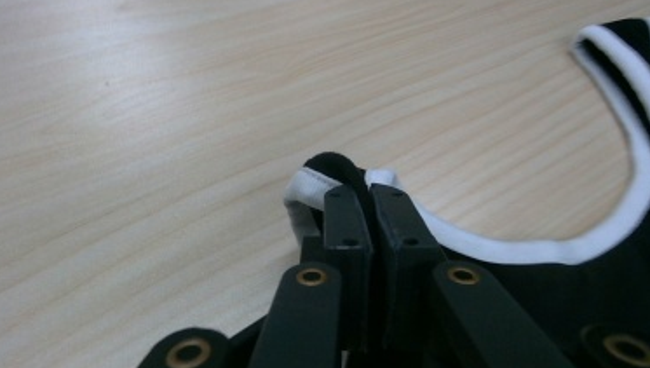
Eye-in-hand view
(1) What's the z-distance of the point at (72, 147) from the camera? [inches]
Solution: It's 7.1 in away.
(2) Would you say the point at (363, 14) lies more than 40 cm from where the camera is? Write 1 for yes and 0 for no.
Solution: 0
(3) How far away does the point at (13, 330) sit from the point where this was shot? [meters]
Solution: I'd estimate 0.136 m.
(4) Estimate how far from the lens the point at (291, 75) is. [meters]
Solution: Looks like 0.217 m.
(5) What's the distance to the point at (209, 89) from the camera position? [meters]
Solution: About 0.207 m from the camera.
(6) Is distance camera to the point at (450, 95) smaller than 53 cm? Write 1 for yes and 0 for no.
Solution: 1
